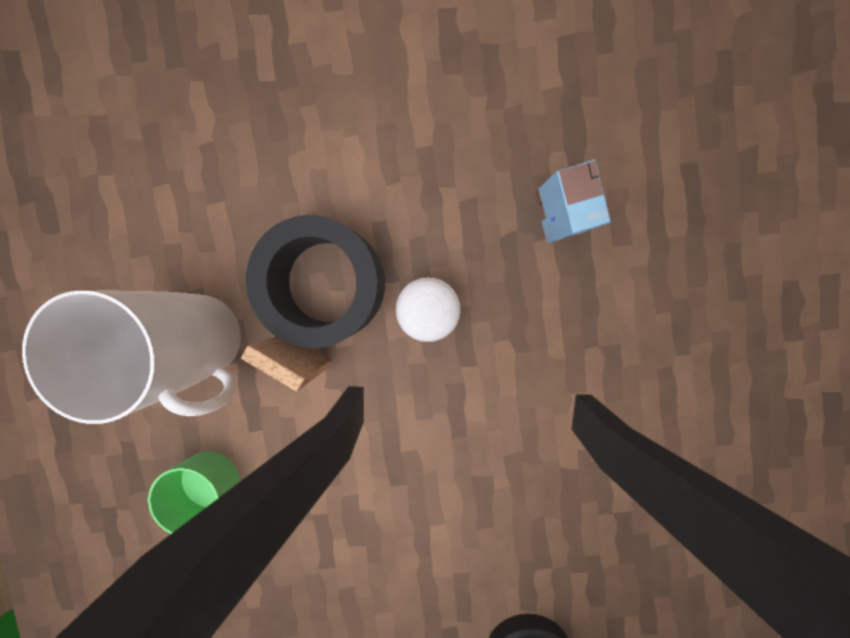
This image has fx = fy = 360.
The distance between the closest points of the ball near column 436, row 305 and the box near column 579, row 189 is 99 mm.
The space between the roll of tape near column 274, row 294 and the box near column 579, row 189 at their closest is 155 mm.
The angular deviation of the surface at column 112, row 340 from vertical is 3°.
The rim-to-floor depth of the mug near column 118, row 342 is 114 mm.
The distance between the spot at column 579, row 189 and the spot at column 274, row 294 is 263 mm.
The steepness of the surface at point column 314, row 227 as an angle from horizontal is 0°.
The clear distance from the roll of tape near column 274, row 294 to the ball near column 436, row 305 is 17 mm.
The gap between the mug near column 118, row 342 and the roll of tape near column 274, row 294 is 39 mm.
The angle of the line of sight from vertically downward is 5°.
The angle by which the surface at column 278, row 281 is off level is 90°.
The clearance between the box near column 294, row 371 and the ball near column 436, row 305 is 80 mm.
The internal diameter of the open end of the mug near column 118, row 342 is 86 mm.
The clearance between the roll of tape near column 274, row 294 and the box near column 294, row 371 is 7 mm.
